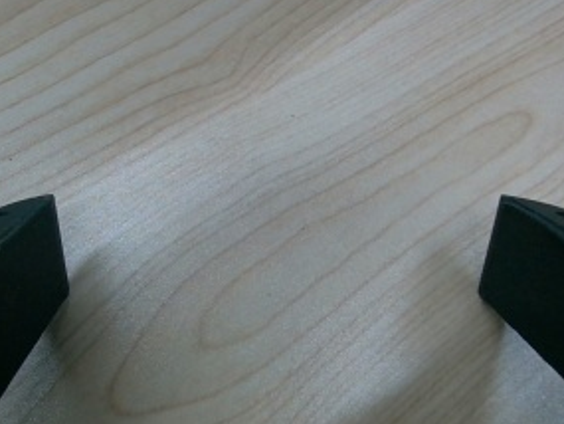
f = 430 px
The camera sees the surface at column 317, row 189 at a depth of 8.2 cm.
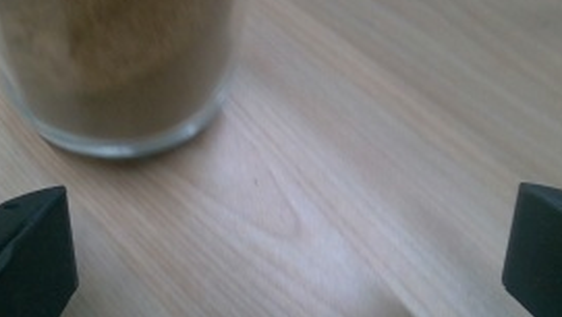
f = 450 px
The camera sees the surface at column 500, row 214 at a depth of 14.6 cm.
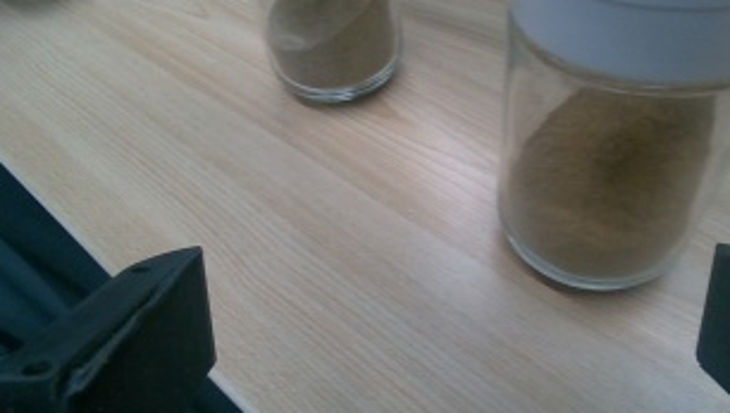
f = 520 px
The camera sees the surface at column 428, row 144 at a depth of 20.7 cm.
